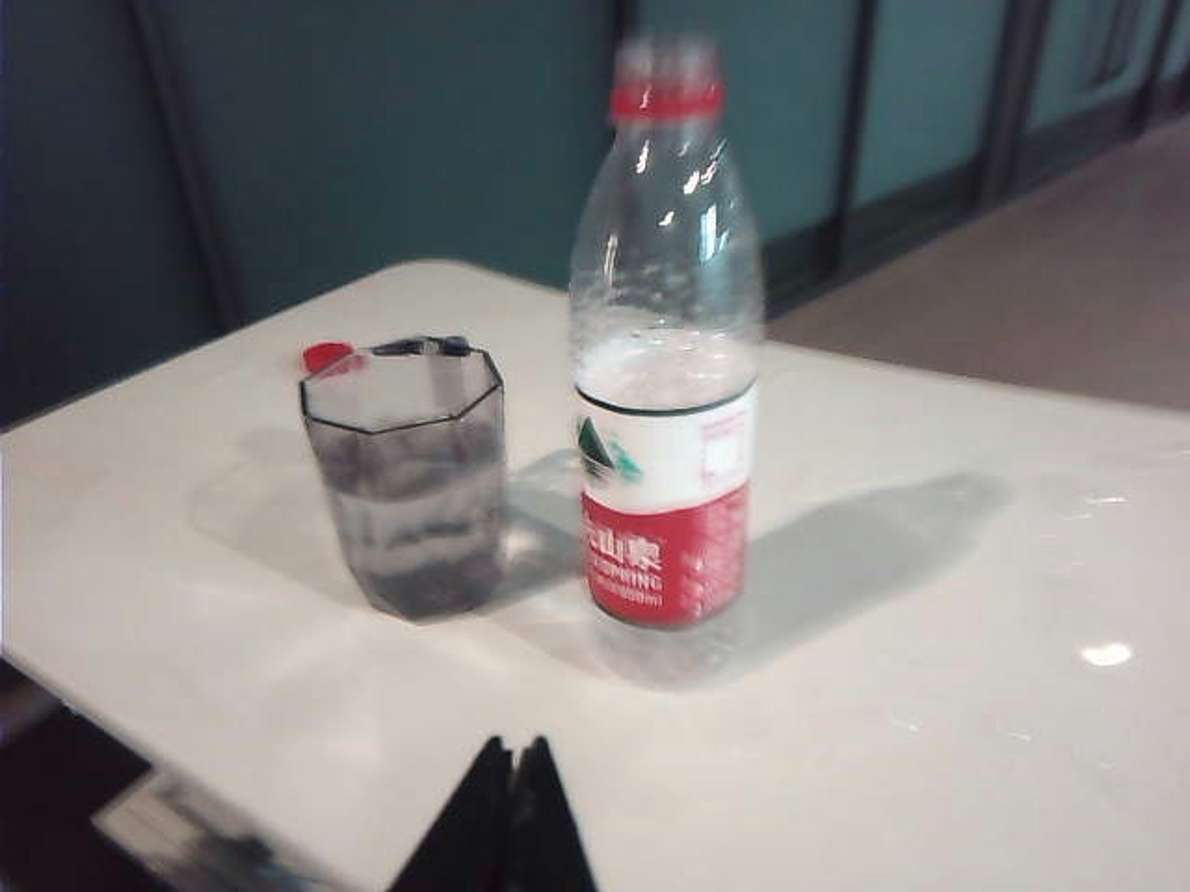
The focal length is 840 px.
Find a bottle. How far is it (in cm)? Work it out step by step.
Position in the image: (666, 287)
Edge pixels: (573, 358), (755, 358)
Size in pixels = 755 - 573 = 182 px
Physical size: about 5.8 cm
Depth = focal length * physical size / size in pixels = 840 * 5.8 / 182 = 26.8 cm
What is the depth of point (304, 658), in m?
0.36
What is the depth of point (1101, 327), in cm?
240.4
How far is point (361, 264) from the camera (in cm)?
159.4
